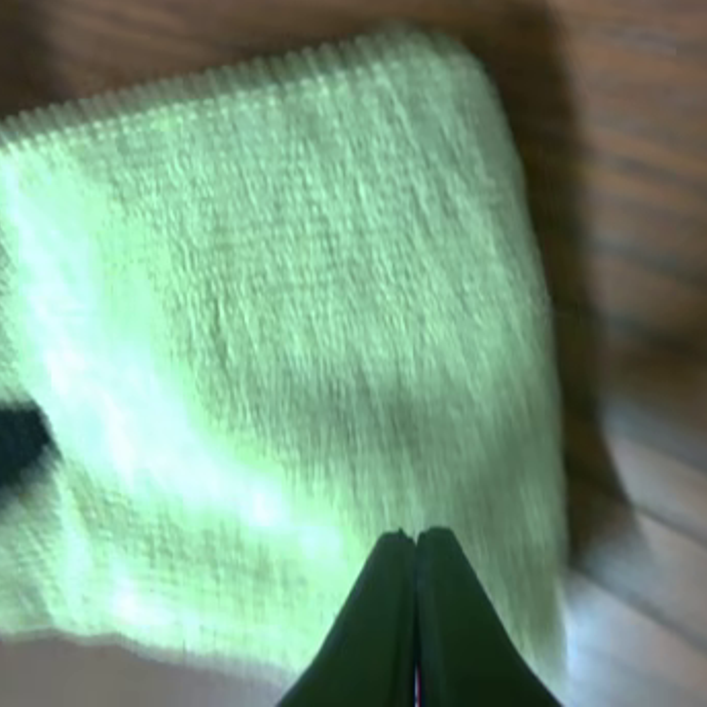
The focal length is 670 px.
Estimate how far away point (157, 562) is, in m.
0.159
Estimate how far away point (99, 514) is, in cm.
16.4
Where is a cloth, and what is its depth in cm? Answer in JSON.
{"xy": [204, 262], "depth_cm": 13.5}
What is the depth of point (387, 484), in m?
0.128
